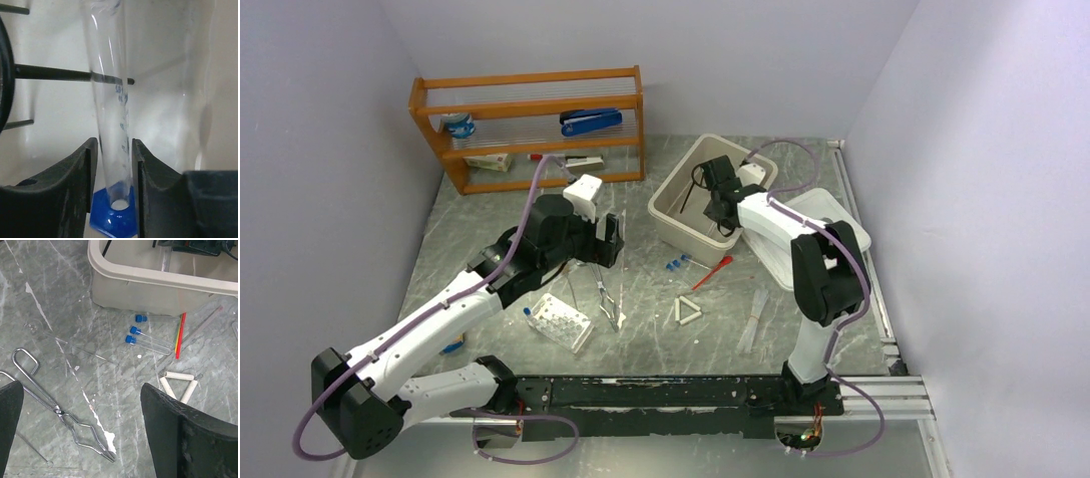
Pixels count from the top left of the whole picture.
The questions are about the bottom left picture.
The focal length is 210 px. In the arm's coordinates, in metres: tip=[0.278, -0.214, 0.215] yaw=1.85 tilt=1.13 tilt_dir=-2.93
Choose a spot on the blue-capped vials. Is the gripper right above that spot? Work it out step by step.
Blue-capped vials: at (146, 337)
Where the gripper would land: (68, 399)
Error right in the image ≈ 0.135 m
Error up in the image ≈ 0.115 m
Image right, in the arm's axes = (cos(yaw), sin(yaw)) = (cos(1.85), sin(1.85)) = (-0.276, 0.961)
Image up, in the arm's axes = (-sin(yaw), cos(yaw)) = (-0.961, -0.276)
Move = error right × image right + error up × image up = 0.135 × (-0.276, 0.961) + 0.115 × (-0.961, -0.276) = (-0.148, 0.098) m
Goal = tip + move = (0.278, -0.214) + (-0.148, 0.098) = (0.130, -0.116) m
Distance to move = √((-0.148)² + 0.098²) = 0.178 m
Lined up (within 0.02 m)? 0.178 ≥ 0.02, so no
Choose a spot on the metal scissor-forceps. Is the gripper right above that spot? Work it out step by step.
Metal scissor-forceps: at (54, 408)
Where the gripper would land: (68, 399)
Error right in the image ≈ -0.023 m
Error up in the image ≈ -0.013 m
Image right, in the arm's axes = (cos(yaw), sin(yaw)) = (cos(1.85), sin(1.85)) = (-0.276, 0.961)
Image up, in the arm's axes = (-sin(yaw), cos(yaw)) = (-0.961, -0.276)
Move = error right × image right + error up × image up = -0.023 × (-0.276, 0.961) + (-0.013) × (-0.961, -0.276) = (0.019, -0.019) m
Goal = tip + move = (0.278, -0.214) + (0.019, -0.019) = (0.297, -0.233) m
Distance to move = √(0.019² + (-0.019)²) = 0.027 m
Lined up (within 0.02 m)? 0.027 ≥ 0.02, so no
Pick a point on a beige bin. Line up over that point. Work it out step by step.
Beige bin: at (168, 282)
Where the gripper would land: (68, 399)
Error right in the image ≈ 0.105 m
Error up in the image ≈ 0.132 m
Image right, in the arm's axes = (cos(yaw), sin(yaw)) = (cos(1.85), sin(1.85)) = (-0.276, 0.961)
Image up, in the arm's axes = (-sin(yaw), cos(yaw)) = (-0.961, -0.276)
Move = error right × image right + error up × image up = 0.105 × (-0.276, 0.961) + 0.132 × (-0.961, -0.276) = (-0.156, 0.064) m
Goal = tip + move = (0.278, -0.214) + (-0.156, 0.064) = (0.122, -0.150) m
Distance to move = √((-0.156)² + 0.064²) = 0.169 m
Lined up already (within 0.02 m)? 0.169 ≥ 0.02, so no
